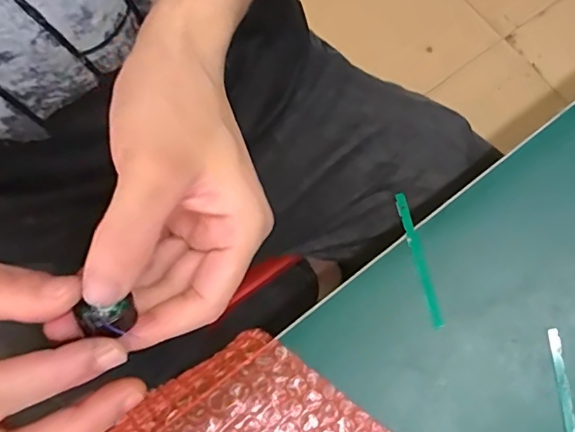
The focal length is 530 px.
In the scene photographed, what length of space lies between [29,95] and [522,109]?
1053 millimetres

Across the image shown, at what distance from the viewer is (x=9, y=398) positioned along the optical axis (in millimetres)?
203

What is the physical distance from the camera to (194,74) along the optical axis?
23.5cm

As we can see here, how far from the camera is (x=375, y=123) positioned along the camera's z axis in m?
0.446

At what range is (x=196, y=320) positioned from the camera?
0.770 ft

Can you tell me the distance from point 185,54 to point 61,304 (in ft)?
0.365

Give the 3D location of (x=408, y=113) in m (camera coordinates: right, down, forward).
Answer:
(0.109, -0.091, 0.451)

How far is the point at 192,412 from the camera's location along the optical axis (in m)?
0.256

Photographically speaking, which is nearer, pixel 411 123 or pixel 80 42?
pixel 80 42

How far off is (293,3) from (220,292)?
330mm

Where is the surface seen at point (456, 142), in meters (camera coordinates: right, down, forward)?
(0.153, -0.067, 0.450)

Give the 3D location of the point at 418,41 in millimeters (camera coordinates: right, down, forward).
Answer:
(308, -408, 1180)

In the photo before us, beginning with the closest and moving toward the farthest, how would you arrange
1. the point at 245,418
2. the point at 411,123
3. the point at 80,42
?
the point at 245,418 < the point at 80,42 < the point at 411,123

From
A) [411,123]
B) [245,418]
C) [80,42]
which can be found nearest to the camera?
[245,418]

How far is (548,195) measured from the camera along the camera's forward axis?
27.2 cm

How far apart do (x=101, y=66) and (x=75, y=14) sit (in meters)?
0.040

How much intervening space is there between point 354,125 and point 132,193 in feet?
0.887

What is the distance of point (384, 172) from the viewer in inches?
17.53

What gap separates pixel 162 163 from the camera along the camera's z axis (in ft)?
0.699

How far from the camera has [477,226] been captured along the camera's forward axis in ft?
0.898

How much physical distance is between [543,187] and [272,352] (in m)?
0.171

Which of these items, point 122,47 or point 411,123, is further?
point 411,123
